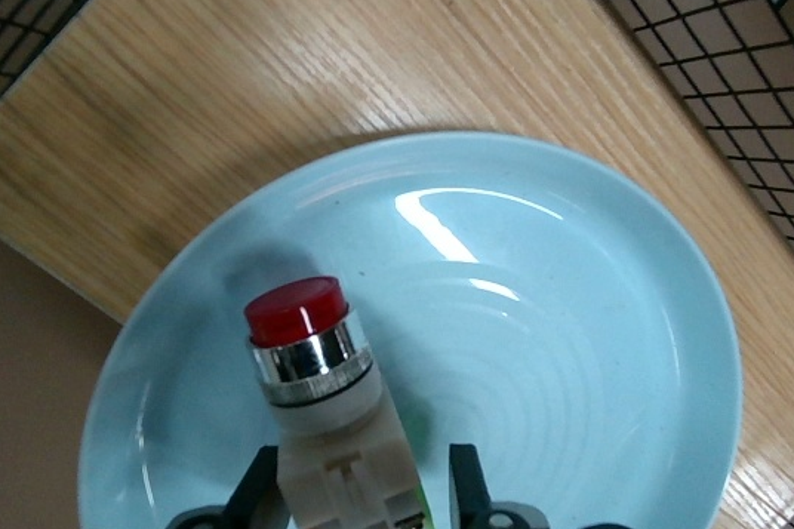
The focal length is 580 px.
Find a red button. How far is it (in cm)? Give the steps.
Pixel: (301, 308)
Endpoints: (250, 329), (341, 293)
Size in the image = √((341 - 250)² + (329 - 293)²) = 98 px
True size ≈ 2.2 cm
Depth = focal length · true size / size in the image = 580 · 2.2 / 98 = 13.0 cm
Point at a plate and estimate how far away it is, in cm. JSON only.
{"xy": [544, 313], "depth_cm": 17.1}
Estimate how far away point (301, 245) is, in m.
0.15
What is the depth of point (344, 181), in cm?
14.0
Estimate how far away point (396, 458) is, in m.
0.13
